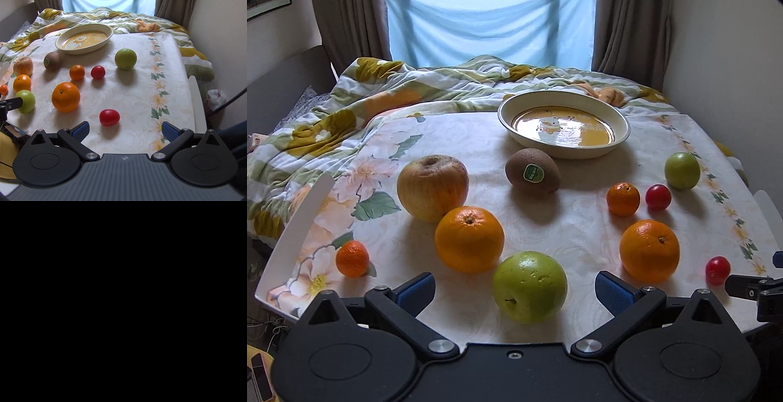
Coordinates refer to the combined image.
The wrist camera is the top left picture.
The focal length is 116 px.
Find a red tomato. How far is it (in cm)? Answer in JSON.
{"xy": [109, 117], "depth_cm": 18.3}
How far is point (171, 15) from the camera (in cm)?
107.3
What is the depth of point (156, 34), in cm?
39.4
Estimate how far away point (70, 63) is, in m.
0.286
